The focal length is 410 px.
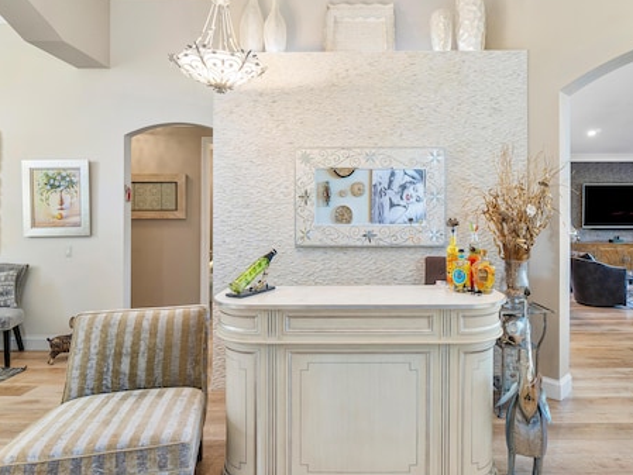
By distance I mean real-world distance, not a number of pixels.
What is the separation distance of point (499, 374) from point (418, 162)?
174cm

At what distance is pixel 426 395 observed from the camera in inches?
75.6

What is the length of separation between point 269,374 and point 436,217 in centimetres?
194

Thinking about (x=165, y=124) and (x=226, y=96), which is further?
(x=165, y=124)

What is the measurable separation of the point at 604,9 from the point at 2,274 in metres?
5.79

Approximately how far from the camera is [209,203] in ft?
17.9

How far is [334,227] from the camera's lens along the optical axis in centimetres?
338

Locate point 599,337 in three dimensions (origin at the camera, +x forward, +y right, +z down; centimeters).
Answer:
(467, 340, 120)

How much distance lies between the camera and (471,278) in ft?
6.72

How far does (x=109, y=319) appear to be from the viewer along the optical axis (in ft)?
7.95

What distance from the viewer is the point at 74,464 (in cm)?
178

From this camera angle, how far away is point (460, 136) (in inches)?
127

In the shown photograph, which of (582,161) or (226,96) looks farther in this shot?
(582,161)

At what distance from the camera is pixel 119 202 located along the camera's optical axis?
4526 mm

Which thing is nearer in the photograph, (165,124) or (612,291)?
(165,124)

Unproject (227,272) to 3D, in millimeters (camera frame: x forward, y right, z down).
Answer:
(3497, -708, 284)

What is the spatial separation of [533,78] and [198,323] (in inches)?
119

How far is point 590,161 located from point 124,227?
376 inches

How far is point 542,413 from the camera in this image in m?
1.94

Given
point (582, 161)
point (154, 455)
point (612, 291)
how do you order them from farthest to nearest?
point (582, 161)
point (612, 291)
point (154, 455)

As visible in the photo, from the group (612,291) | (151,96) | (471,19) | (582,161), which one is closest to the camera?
(471,19)

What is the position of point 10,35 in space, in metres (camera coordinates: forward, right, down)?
(4.62, -3.15, -2.11)

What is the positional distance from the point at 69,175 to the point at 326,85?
2.93 metres
